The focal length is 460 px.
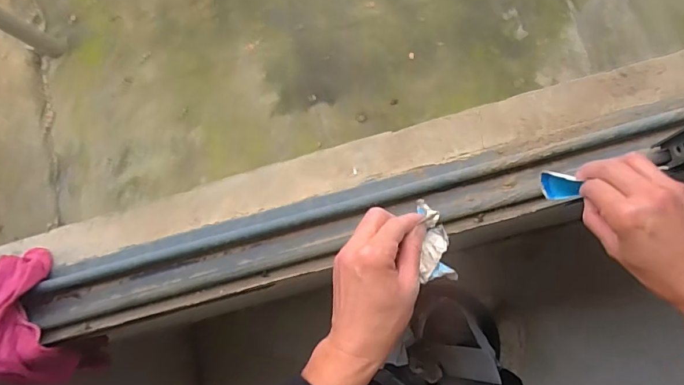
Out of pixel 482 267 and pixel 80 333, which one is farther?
pixel 482 267

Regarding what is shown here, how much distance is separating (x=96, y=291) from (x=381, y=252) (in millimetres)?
365

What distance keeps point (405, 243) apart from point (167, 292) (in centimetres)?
28.2

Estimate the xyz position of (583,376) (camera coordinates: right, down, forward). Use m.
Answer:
(0.671, 0.512, 1.197)

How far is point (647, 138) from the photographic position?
1.524 ft

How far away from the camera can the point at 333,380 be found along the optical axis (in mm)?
364

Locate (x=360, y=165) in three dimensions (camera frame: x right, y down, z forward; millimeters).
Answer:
(24, -31, 538)

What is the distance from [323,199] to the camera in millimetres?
532

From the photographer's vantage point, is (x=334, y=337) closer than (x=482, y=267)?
Yes

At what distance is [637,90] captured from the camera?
49.2 centimetres

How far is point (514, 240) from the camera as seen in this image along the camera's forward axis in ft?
4.077

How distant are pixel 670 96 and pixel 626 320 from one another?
89.0cm

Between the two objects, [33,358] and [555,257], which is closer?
[33,358]

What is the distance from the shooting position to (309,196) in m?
0.542

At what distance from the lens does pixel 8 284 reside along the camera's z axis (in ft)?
1.748

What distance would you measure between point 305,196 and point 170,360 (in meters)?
1.057

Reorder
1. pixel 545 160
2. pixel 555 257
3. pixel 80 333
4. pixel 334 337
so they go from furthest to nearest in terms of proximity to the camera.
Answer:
1. pixel 555 257
2. pixel 80 333
3. pixel 545 160
4. pixel 334 337

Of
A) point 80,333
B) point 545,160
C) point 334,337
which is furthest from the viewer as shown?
point 80,333

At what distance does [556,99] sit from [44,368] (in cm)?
63.8

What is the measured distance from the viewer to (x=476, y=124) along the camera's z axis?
1.714ft

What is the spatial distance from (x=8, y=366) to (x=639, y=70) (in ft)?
2.475

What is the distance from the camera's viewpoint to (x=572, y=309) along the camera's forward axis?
120.8cm

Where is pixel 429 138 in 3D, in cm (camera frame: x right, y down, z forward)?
(10.4, -6.4, 53.1)
